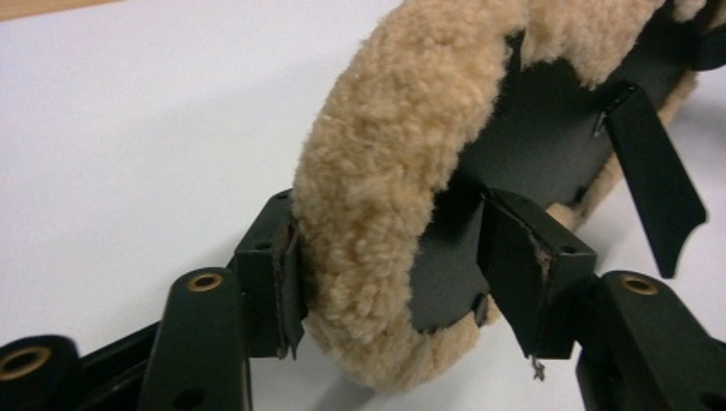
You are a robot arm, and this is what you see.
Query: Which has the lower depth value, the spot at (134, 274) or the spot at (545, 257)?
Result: The spot at (545, 257).
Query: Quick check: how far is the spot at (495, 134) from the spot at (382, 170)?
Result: Approx. 1.4 inches.
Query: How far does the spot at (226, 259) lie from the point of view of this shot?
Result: Approx. 6.4 inches.
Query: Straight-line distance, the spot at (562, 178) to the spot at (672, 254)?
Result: Approx. 2.2 inches.
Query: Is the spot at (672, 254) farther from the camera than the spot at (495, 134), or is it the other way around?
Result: The spot at (672, 254).
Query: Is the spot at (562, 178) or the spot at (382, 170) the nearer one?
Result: The spot at (382, 170).
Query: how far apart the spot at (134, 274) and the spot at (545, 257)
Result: Approx. 6.0 inches.
